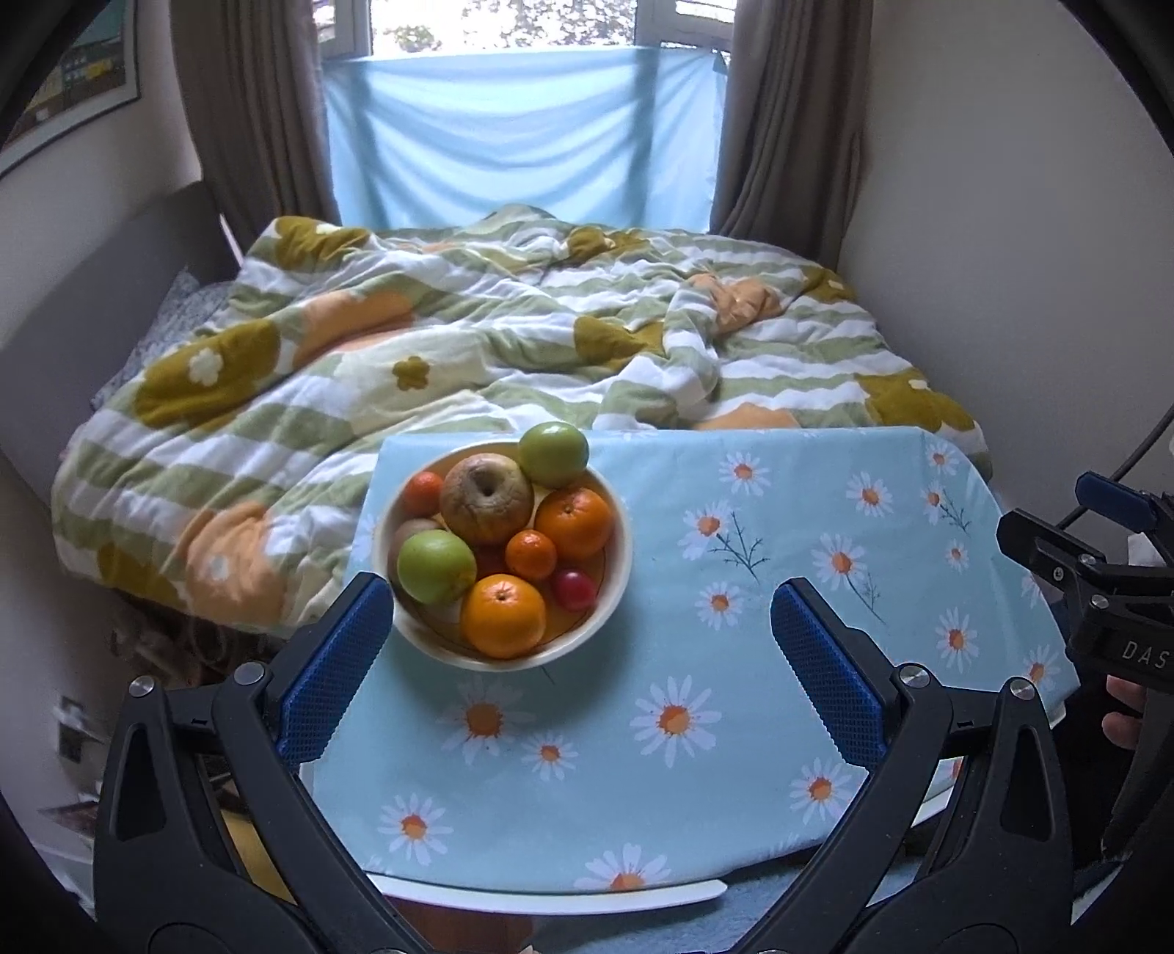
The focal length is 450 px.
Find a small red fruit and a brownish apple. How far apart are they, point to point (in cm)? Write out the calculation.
Small red fruit: pixel (572, 588), depth ≈ 30.9 cm
Brownish apple: pixel (486, 494), depth ≈ 32.7 cm
Offset in the image plane ≈ 9.0 cm
Depth offset = 32.7 − 30.9 = 1.8 cm
Straight-line distance = √(offset in the image plane² + depth offset²) = √(9.0² + 1.8²) = 9.2 cm
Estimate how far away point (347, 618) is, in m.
0.09
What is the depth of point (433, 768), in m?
0.24
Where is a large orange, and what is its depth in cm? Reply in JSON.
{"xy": [503, 610], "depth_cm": 27.0}
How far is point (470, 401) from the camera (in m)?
0.73
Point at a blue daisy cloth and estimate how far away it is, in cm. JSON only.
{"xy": [670, 753], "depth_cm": 25.5}
